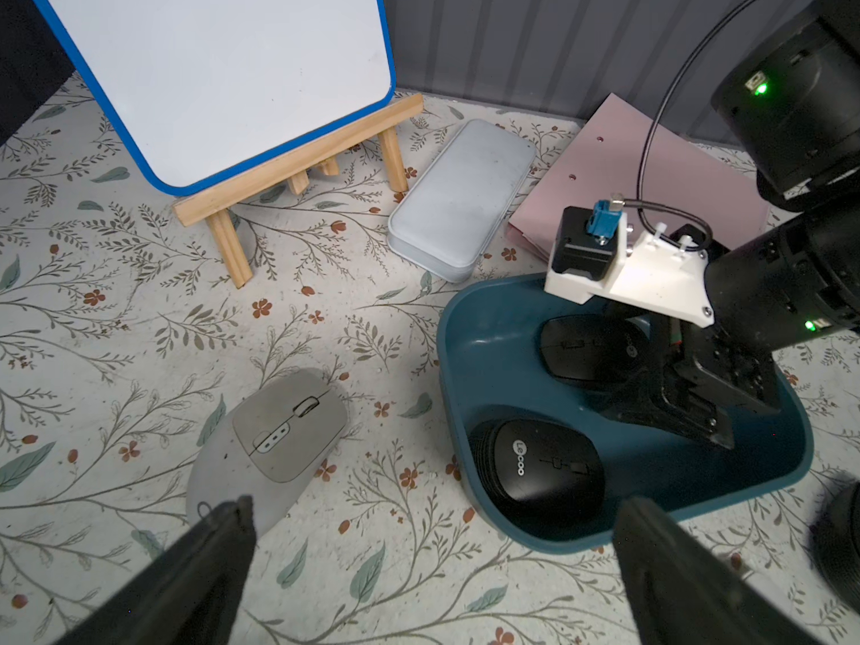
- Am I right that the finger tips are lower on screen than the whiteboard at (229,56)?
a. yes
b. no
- a
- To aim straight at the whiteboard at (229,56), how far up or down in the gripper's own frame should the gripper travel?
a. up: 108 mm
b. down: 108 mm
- a
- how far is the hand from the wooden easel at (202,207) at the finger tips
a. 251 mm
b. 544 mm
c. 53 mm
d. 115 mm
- a
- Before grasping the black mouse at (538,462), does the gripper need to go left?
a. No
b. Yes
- a
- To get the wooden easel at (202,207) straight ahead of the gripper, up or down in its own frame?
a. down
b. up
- b
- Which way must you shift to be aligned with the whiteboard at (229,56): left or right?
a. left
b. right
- a
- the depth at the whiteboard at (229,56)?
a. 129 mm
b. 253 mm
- b
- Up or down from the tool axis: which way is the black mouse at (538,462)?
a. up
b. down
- b
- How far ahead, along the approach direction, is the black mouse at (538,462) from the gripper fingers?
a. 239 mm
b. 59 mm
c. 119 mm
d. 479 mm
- c
